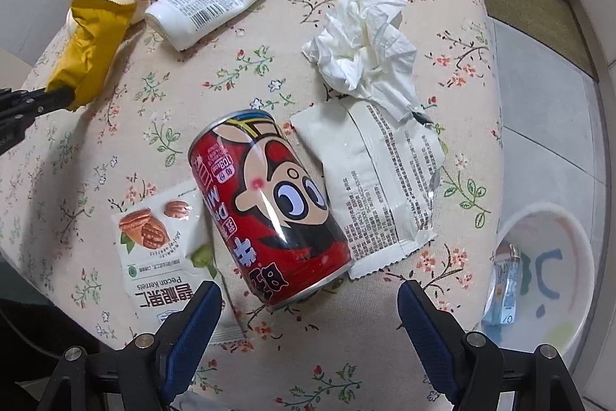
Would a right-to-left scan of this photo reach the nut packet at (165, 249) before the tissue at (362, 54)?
No
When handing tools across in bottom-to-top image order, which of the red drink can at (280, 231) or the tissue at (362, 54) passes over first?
The red drink can
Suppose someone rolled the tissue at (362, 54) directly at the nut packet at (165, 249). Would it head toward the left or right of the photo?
Left
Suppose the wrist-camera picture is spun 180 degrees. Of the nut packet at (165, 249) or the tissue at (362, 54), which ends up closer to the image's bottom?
The tissue
